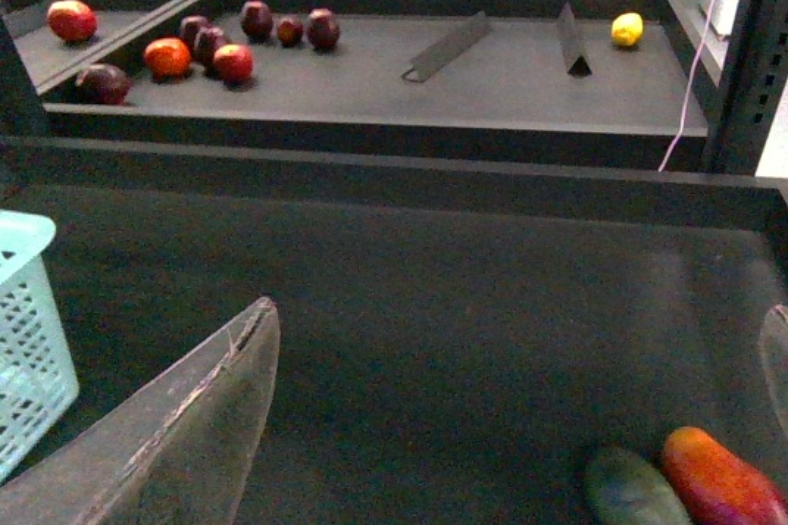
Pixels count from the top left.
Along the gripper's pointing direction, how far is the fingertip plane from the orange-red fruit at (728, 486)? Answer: 20.1cm
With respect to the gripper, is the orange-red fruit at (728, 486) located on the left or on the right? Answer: right
